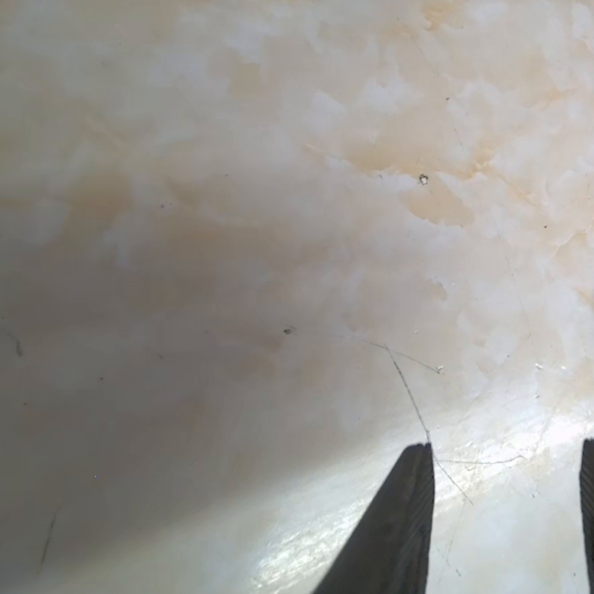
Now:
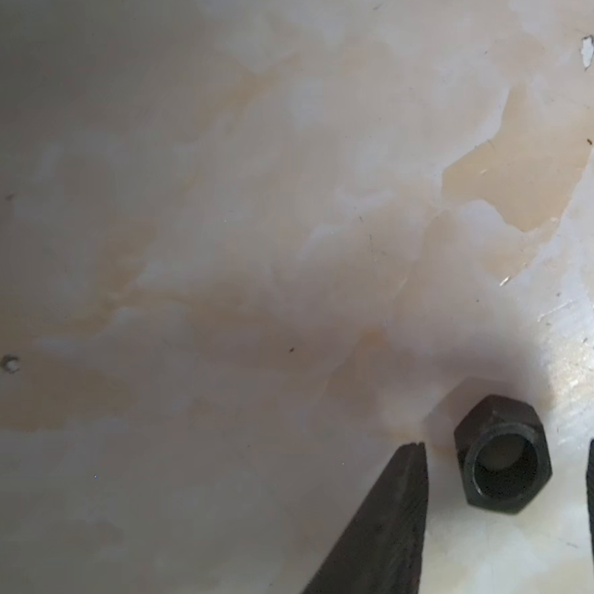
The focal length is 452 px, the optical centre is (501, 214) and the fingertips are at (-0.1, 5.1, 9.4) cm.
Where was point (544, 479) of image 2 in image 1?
out of view
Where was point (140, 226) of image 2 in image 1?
[496, 136]
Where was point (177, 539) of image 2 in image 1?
[472, 309]
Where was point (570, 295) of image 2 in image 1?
out of view
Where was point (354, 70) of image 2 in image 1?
out of view
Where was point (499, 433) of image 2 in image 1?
out of view
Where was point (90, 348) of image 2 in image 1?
[460, 187]
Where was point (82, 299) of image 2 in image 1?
[463, 161]
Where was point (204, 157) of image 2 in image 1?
[530, 116]
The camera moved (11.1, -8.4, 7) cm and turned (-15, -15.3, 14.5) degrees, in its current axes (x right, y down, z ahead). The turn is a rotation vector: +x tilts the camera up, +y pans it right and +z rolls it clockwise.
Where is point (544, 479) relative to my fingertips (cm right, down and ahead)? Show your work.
In image 1: out of view, so can't triangulate
Depth by eye ≈ 10.4 cm
Right of the camera ≈ 1.0 cm
Down from the camera ≈ 5.7 cm
Offset = (right, down, depth) − fingertips = (1.0, 5.7, 10.4) − (-0.1, 5.1, 9.4) = (1.1, 0.6, 1.0) cm
Between the fingers? maybe
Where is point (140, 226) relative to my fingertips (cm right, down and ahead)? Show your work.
In image 1: (496, 136)
Lens distortion: small
With the camera's turn undone = (496, 136) rotated by (15, 15.3, -14.5) degrees = (585, -10)
Disparity in x = 585 − 140 = 445 px
Pixels from centre = 585 − 501 = 84 px
Depth = (focal length × move right − pixels from centre × move ahead) ÷ disparity = (452 × 11.1 − 84 × 7) ÷ 445 = (5017.2 − 588) ÷ 445 = 4429.2 ÷ 445 = 10.0 cm
Right of the camera = (x − centre x) × depth ÷ focal length = (140 − 501) × 10.0 ÷ 452 = -8.0 cm
Down from the camera = (y − centre y) × depth ÷ focal length = (226 − 214) × 10.0 ÷ 452 = 0.3 cm
Offset = (right, down, depth) − fingertips = (-8.0, 0.3, 10.0) − (-0.1, 5.1, 9.4) = (-7.9, -4.8, 0.6) cm
Between the fingers? no
